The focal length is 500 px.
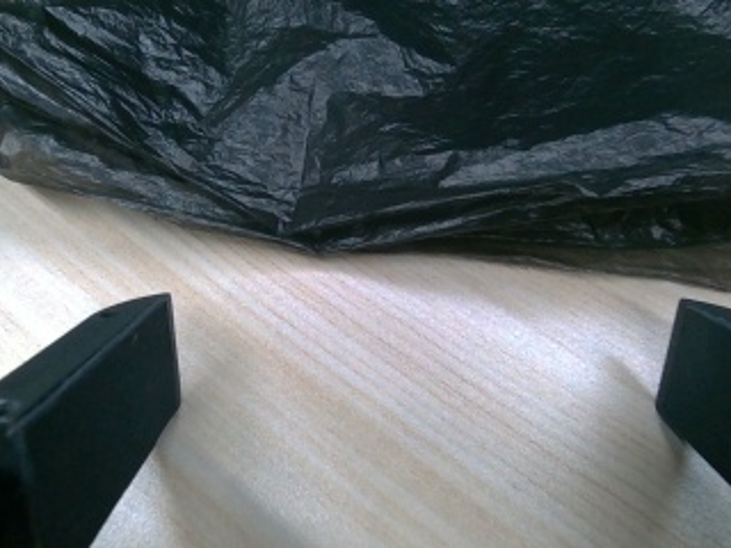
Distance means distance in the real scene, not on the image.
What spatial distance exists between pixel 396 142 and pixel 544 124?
0.03m

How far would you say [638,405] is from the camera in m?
0.12

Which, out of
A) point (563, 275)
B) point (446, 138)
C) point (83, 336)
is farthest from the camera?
point (563, 275)

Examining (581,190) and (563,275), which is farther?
(563,275)

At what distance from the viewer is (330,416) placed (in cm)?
12.3

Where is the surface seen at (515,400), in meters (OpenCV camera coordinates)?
(0.037, 0.032, 0.124)

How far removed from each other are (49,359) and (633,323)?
5.22 inches

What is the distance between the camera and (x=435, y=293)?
5.45 inches

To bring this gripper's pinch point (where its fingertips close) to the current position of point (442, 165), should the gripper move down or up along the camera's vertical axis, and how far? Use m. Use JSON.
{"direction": "up", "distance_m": 0.031}

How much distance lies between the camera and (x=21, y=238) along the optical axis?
0.15 m

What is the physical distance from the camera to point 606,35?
0.364 feet

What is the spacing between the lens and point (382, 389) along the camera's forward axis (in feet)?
0.41

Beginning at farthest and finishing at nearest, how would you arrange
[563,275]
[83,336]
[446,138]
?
1. [563,275]
2. [446,138]
3. [83,336]

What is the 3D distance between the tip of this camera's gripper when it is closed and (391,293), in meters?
0.03

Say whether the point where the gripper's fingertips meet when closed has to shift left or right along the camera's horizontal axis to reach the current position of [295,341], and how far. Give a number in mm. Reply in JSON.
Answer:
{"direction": "left", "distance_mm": 28}

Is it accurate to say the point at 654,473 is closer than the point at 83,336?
No

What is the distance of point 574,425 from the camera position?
0.12m

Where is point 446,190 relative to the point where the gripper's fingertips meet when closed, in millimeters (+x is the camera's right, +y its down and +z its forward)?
(11, -27, 9)

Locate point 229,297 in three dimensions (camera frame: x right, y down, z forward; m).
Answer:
(-0.038, 0.007, 0.139)

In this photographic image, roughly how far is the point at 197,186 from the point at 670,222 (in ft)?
0.32

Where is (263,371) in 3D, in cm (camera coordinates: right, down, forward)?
(-2.6, 2.5, 12.9)

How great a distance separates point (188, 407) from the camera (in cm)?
12.4

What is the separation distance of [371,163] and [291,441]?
71mm

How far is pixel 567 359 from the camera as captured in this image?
0.423 ft

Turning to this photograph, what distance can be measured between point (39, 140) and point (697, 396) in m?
0.14

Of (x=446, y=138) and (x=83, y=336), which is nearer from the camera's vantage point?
(x=83, y=336)

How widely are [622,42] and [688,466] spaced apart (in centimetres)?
9.6
